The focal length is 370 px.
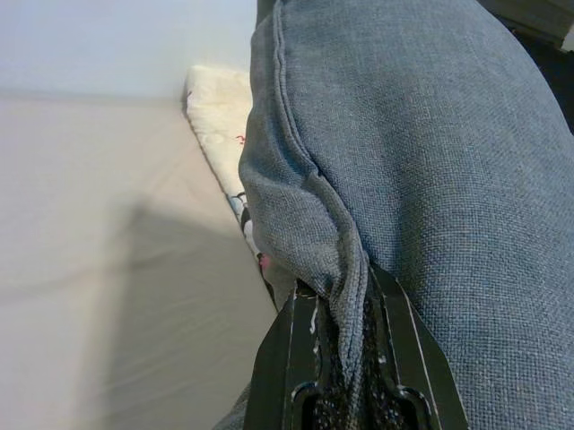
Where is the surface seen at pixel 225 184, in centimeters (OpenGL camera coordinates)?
(-11.6, 5.3, -65.7)

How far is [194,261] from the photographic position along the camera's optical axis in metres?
0.525

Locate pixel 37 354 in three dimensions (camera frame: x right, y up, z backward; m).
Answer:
(-0.257, -0.142, -0.369)

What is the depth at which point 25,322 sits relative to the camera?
15.29 inches

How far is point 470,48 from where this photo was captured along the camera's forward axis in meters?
0.140

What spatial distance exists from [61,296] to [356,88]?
0.435 m

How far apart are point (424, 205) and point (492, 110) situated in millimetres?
49

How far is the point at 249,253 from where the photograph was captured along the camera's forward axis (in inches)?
22.28

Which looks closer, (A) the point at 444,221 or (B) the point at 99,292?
(A) the point at 444,221

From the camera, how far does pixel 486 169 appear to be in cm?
10.7

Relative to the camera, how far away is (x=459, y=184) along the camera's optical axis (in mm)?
103

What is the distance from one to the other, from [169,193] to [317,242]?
0.559 meters

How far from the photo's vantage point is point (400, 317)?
0.079m

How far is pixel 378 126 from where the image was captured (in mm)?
120

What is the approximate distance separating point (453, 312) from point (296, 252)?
0.041 m

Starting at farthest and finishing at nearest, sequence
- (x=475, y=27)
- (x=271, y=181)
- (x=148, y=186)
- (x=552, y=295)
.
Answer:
(x=148, y=186) > (x=475, y=27) > (x=271, y=181) > (x=552, y=295)

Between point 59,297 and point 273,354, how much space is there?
1.452 feet

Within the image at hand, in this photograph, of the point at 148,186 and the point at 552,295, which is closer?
the point at 552,295

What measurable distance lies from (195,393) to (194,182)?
0.371 metres

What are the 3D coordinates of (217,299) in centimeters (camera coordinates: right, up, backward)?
(-9.7, -11.4, -49.1)

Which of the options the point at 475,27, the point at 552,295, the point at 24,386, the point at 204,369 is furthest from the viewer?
the point at 204,369

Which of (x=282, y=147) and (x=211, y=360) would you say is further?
(x=211, y=360)

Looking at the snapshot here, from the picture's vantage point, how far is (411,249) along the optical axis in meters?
0.097
